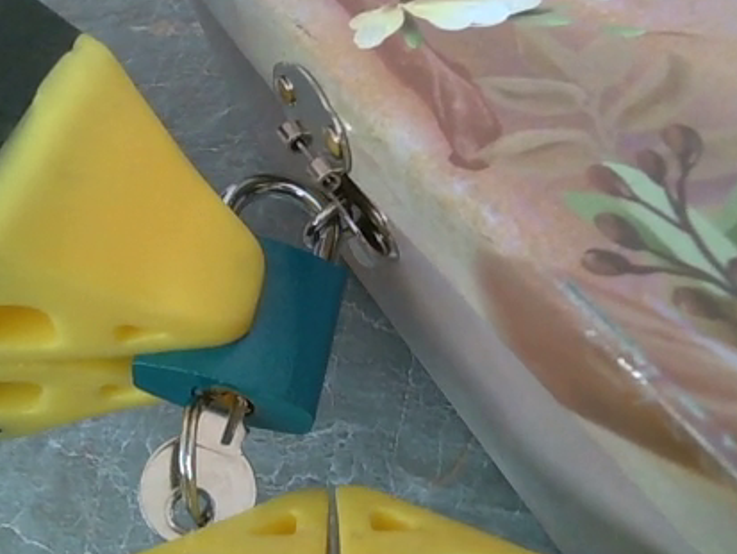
For this image, determine the depth of the key near <213, 447>.
3.6 inches
What is the depth value of the padlock near <275, 331>?
3.7 inches
How far is the padlock near <275, 331> located from the key near <213, 447>?
0.7 inches
distance camera the tin near <611, 104>
3.1 inches
From the viewpoint of this shot, is point <341, 331> under 14 inches away? True or false?
true
